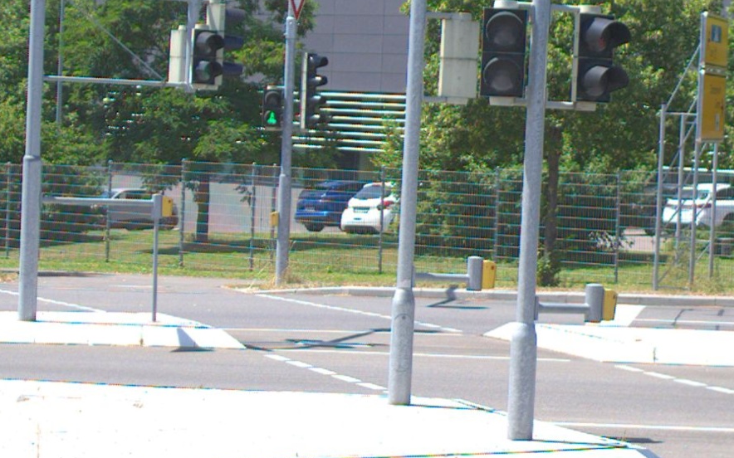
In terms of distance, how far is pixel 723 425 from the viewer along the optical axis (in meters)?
21.2

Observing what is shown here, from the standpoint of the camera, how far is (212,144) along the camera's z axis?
62429mm

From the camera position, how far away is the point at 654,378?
2515cm

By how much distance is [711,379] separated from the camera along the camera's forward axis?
25.3m

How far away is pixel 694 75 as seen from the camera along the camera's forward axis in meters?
43.8

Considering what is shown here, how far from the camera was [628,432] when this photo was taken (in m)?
20.3
